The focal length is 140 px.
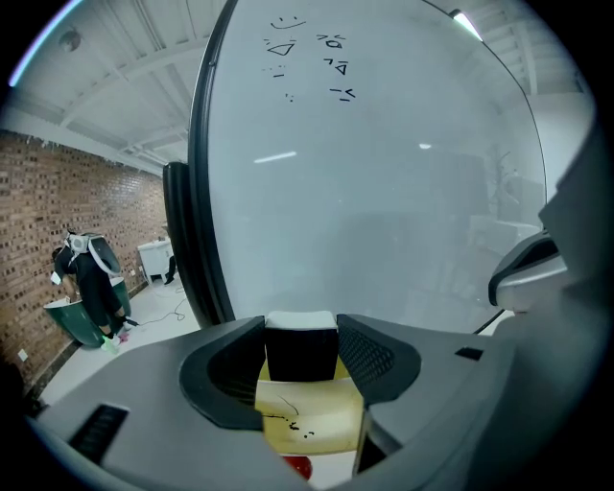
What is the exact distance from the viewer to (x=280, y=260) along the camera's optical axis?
0.12m

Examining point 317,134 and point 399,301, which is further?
point 399,301

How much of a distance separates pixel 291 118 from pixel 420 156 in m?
0.12

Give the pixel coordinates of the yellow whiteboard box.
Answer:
(309,423)

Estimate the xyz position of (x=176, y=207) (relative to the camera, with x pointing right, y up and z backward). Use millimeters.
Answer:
(-110, 31, -96)

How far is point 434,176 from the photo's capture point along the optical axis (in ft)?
0.35

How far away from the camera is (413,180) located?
0.345 ft

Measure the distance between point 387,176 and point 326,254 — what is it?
3.28 inches

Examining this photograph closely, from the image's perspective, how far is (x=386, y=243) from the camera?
4.70 inches

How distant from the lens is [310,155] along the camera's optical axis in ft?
0.33

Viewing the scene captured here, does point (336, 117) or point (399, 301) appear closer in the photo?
point (336, 117)

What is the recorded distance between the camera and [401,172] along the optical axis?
0.10 m

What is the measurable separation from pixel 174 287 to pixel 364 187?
316.3 cm

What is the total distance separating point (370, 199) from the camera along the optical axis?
0.11 meters

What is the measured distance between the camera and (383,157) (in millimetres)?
100

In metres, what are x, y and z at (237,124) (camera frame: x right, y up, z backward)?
(-0.057, 0.100, -0.093)

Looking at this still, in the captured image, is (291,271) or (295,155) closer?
(295,155)

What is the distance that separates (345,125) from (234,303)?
191 mm

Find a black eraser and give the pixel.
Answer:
(302, 348)
